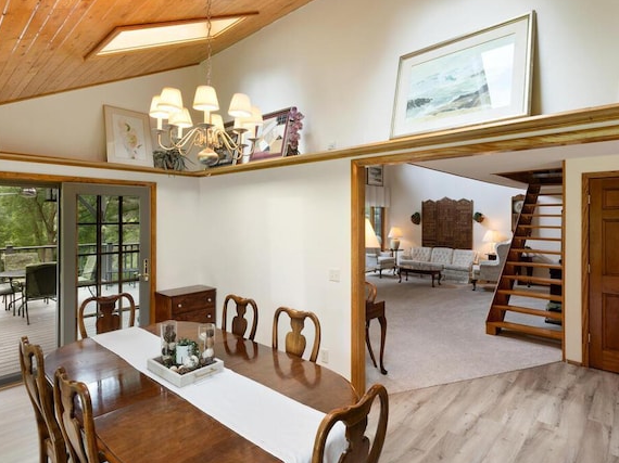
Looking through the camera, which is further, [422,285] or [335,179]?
[422,285]

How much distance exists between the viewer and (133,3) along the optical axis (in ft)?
7.59

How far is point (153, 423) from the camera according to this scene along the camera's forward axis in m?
1.58

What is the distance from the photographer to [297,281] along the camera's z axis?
3775 mm

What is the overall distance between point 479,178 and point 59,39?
228 inches

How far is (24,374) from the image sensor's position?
188 cm

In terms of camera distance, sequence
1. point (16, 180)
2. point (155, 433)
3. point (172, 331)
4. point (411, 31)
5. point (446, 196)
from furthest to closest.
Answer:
1. point (446, 196)
2. point (16, 180)
3. point (411, 31)
4. point (172, 331)
5. point (155, 433)

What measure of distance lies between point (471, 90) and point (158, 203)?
141 inches

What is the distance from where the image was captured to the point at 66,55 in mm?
2835

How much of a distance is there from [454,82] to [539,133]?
2.25 feet

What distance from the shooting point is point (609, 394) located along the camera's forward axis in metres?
3.50

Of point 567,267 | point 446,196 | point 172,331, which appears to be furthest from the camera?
point 446,196

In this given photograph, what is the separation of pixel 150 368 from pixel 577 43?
3054mm

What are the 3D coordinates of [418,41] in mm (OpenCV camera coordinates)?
(826, -1441, 2870)

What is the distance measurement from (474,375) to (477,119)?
2687mm

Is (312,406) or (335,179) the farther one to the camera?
(335,179)

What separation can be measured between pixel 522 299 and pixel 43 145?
27.0ft

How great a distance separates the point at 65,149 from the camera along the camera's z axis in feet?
12.8

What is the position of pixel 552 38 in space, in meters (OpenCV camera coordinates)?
(1.46, -1.16, 2.28)

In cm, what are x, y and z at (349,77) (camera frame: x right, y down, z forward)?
(35, -135, 331)

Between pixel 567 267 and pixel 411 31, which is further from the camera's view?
pixel 567 267

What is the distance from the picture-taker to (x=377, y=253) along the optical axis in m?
10.5

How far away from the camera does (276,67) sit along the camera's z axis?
3.96 meters
